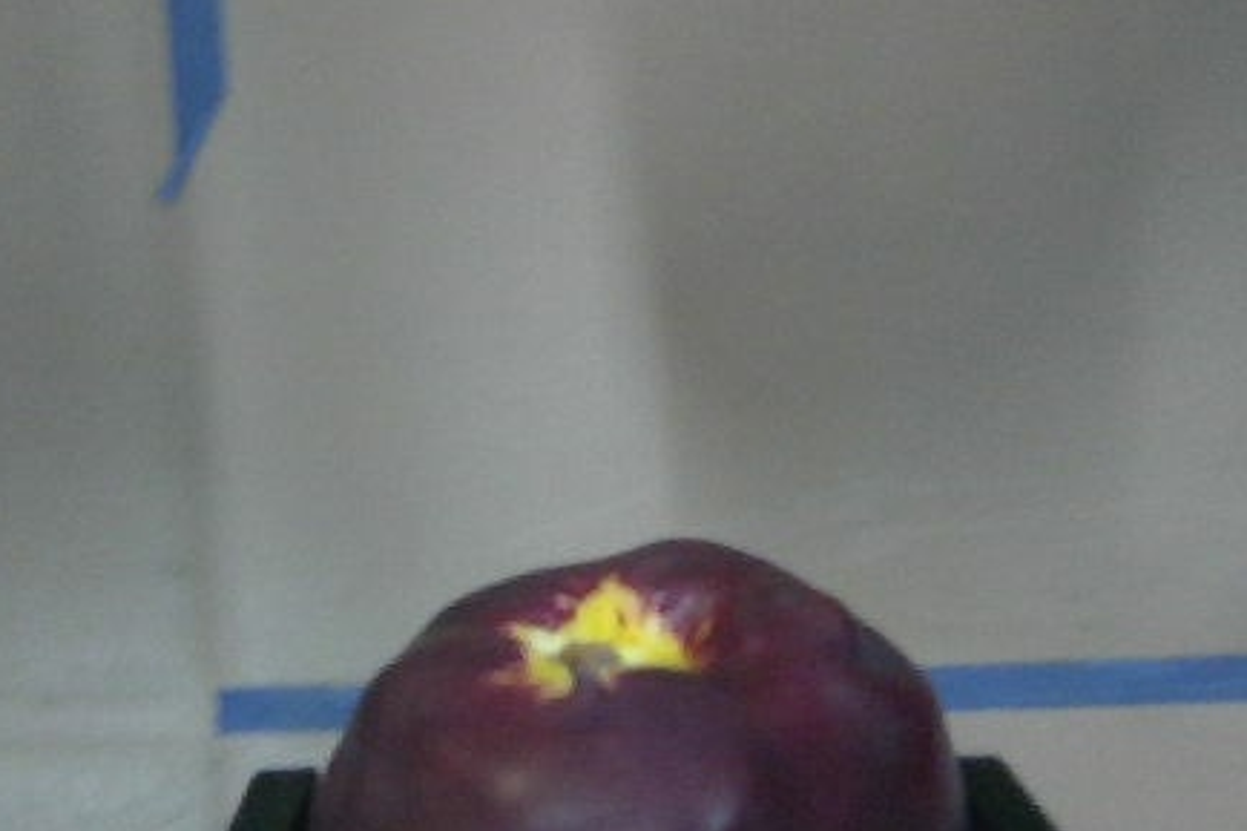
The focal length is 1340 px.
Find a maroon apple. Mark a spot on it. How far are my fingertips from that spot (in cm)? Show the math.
Where the fingertips would meet: at (621, 818), depth: about 16.0 cm
Maroon apple: at (647, 789), depth: about 12.5 cm
Ahead = object depth - fingertip depth = 12.5 - 16.0 = -3.5 cm
Right of the fingertips: about 0.0 cm
Down from the fingertips: about -1.5 cm
Total distance = sqrt(ahead^2 + right^2 + down^2) = sqrt((-3.5)^2 + 0.0^2 + (-1.5)^2) = 3.8 cm
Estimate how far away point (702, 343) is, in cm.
23.9
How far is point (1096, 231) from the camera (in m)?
0.233
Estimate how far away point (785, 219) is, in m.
0.234
